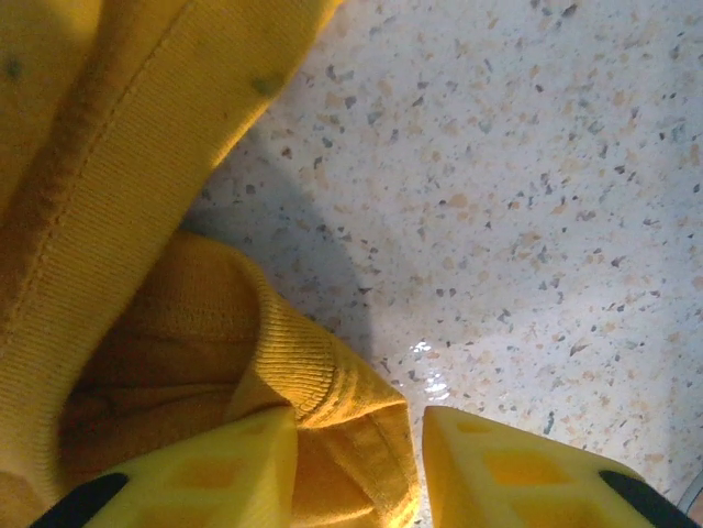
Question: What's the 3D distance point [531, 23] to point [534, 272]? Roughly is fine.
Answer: 56 millimeters.

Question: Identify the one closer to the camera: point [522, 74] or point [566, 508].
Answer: Point [566, 508].

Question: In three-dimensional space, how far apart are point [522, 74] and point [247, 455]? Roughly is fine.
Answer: 92 millimeters.

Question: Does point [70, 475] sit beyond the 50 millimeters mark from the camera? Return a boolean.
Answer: True

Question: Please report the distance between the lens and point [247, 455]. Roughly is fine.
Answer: 69 millimeters.

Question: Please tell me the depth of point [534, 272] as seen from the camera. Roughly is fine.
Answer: 107 millimeters.

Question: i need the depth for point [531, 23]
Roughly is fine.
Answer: 89 millimeters.

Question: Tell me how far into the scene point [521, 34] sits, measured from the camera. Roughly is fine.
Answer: 89 millimeters.

